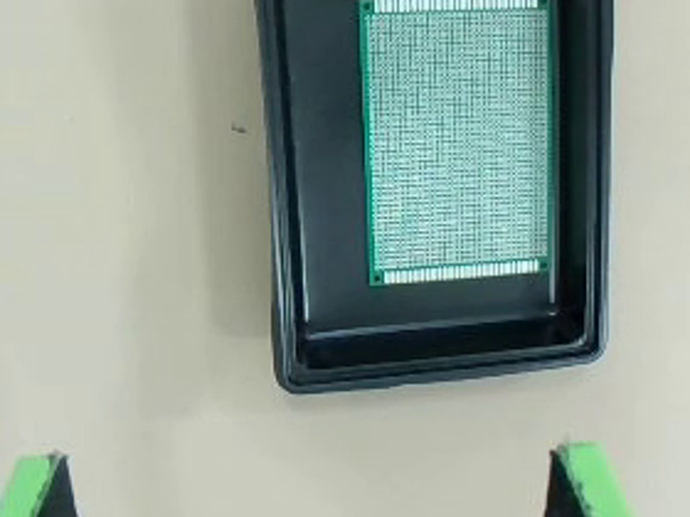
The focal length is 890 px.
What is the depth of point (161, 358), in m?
0.38
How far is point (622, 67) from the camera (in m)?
0.36
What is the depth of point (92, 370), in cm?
37.4
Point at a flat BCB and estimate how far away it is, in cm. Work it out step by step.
Pixel: (457, 144)
Opposite edges: (366, 142), (550, 135)
Size in the image = sqrt((550 - 366)^2 + (142 - 135)^2) = 184 px
Physical size ≈ 7.8 cm
Distance = focal length * physical size / size in the image = 890 * 7.8 / 184 = 37.7 cm
